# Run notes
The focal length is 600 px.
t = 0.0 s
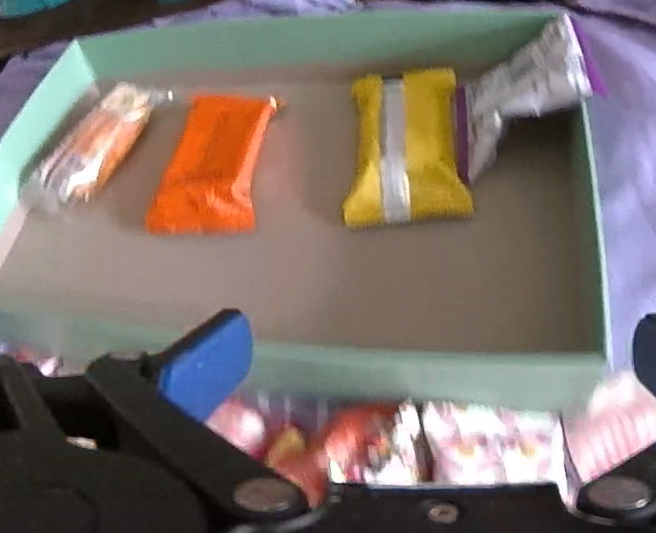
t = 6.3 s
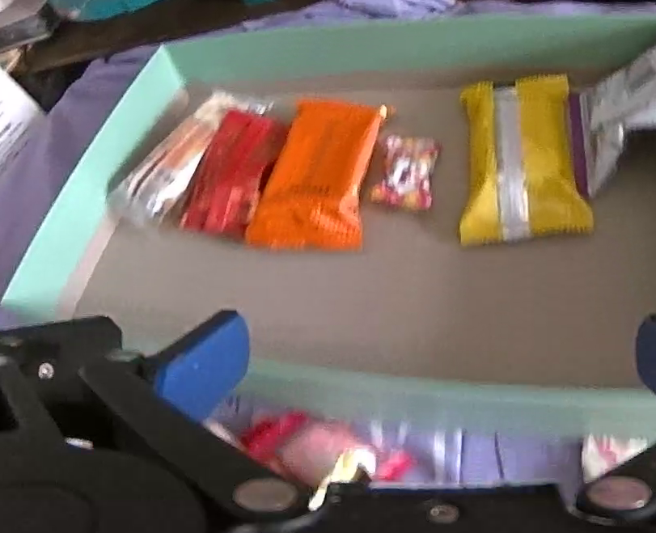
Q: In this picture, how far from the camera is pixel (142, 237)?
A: 0.394 meters.
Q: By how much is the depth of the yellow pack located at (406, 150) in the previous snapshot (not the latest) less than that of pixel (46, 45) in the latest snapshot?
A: 0.295 meters.
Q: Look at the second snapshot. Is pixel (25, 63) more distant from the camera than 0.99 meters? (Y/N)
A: N.
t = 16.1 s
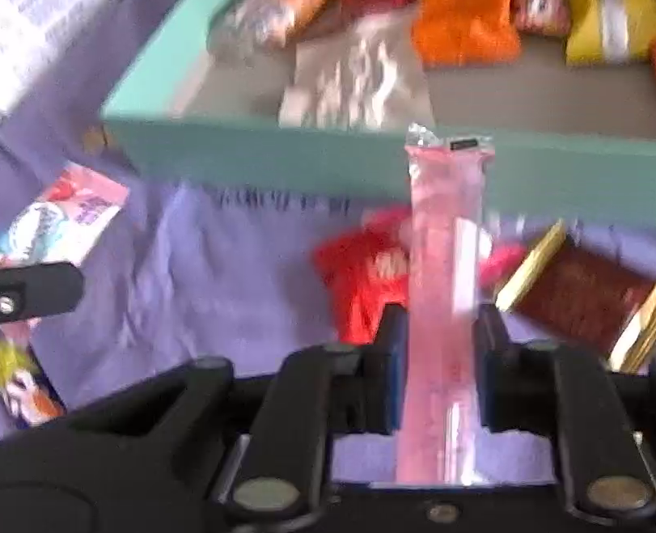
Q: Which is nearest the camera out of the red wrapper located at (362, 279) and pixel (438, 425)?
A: Pixel (438, 425).
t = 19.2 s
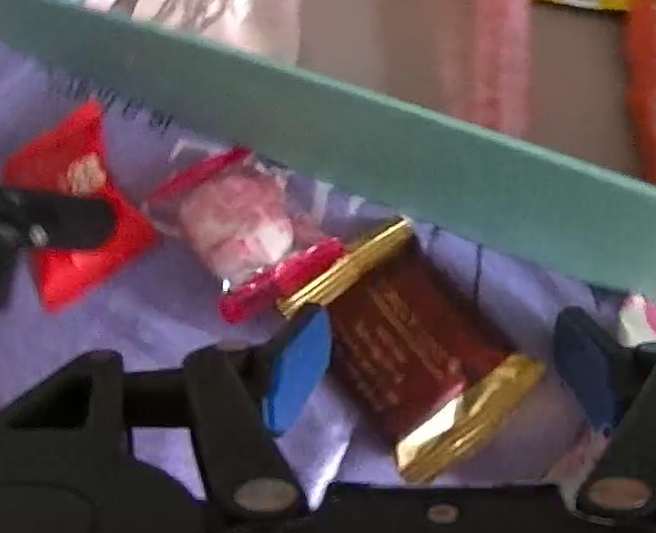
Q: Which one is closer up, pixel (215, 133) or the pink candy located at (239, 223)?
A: The pink candy located at (239, 223).
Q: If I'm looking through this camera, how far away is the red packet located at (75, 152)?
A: 0.215 meters.
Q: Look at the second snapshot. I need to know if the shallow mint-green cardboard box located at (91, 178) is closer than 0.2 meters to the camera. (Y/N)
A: N.
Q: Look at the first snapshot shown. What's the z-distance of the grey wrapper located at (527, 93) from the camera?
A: 0.290 meters.
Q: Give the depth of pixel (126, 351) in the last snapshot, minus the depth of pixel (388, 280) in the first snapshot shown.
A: -0.120 meters.
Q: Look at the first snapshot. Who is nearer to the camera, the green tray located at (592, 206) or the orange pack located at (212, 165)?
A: The green tray.
